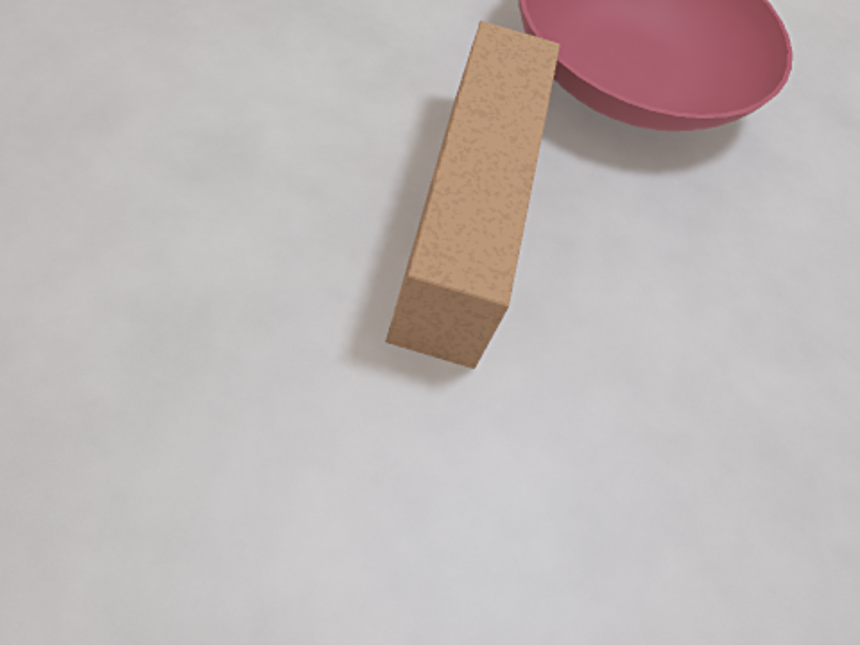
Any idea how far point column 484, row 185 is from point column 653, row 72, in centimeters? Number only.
22.2
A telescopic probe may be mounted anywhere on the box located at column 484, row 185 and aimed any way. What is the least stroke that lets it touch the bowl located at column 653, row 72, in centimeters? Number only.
0.5
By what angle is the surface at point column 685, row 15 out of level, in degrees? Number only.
38
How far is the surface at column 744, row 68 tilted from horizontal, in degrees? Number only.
46
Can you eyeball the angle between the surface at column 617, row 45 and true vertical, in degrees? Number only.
90
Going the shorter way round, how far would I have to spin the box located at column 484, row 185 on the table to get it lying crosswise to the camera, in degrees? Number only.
78
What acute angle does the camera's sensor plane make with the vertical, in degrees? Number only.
56
